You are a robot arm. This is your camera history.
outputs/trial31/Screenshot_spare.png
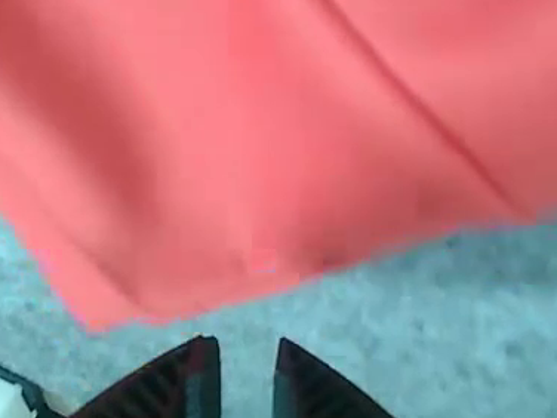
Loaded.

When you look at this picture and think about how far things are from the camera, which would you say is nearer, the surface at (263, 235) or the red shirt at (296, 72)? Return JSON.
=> {"answer": "red shirt at (296, 72)"}
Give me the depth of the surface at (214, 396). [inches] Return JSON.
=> {"answer_in": 4.9}
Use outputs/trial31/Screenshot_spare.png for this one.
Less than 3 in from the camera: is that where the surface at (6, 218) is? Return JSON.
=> {"answer": false}
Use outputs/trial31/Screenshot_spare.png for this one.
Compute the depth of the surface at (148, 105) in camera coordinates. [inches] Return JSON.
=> {"answer_in": 4.7}
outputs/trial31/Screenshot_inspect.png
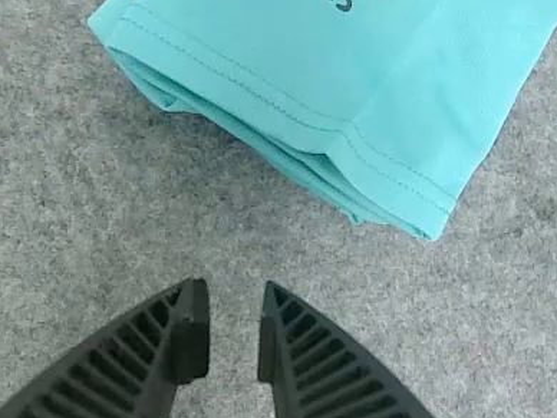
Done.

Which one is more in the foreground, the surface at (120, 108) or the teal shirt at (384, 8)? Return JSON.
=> {"answer": "teal shirt at (384, 8)"}
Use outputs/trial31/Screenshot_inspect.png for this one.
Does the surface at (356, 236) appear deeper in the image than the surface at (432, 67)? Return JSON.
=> {"answer": true}
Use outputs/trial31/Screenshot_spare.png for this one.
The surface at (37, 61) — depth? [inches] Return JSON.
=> {"answer_in": 4.7}
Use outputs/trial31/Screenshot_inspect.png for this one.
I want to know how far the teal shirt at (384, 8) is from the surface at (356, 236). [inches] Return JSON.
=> {"answer_in": 4.1}
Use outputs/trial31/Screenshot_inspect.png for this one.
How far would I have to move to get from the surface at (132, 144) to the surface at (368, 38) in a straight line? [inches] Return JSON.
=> {"answer_in": 4.3}
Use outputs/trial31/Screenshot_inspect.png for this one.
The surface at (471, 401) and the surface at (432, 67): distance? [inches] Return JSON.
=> {"answer_in": 6.2}
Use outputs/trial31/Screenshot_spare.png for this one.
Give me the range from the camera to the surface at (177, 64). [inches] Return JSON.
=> {"answer_in": 4.5}
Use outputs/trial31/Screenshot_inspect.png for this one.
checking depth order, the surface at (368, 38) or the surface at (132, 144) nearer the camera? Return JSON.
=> {"answer": "surface at (368, 38)"}
